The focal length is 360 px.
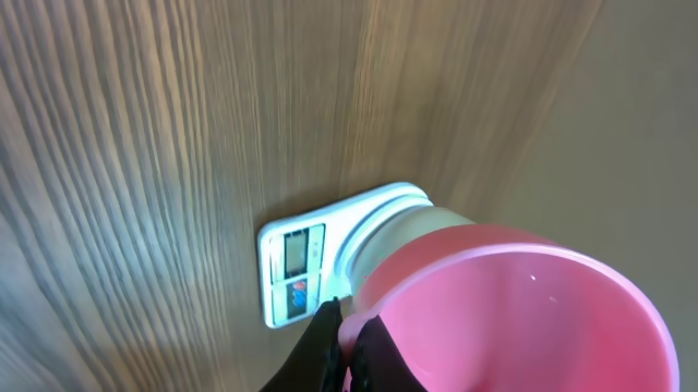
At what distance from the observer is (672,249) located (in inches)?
17.77

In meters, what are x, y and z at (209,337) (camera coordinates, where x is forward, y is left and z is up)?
(0.365, 0.145, -0.146)

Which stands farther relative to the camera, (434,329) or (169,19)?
(169,19)

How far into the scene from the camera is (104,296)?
0.264 metres

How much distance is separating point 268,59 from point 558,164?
490mm

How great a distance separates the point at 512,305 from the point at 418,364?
0.034m

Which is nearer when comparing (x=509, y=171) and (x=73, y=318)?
(x=73, y=318)

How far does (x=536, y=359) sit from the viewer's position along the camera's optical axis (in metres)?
0.108

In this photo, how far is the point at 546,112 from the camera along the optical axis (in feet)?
1.721

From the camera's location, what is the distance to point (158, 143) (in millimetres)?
223

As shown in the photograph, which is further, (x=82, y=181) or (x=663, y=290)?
(x=663, y=290)

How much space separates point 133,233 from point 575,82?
56.2 centimetres

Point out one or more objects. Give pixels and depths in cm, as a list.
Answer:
- scale (295, 261): 34.3 cm
- bowl (406, 231): 33.1 cm
- pink scoop (513, 316): 10.6 cm

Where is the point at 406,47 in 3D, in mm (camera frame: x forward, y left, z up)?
(296, -47, 126)

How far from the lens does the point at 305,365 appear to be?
0.062 metres

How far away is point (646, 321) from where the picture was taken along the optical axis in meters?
0.086

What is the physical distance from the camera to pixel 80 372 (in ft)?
0.960

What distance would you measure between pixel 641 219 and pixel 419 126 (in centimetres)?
35.3
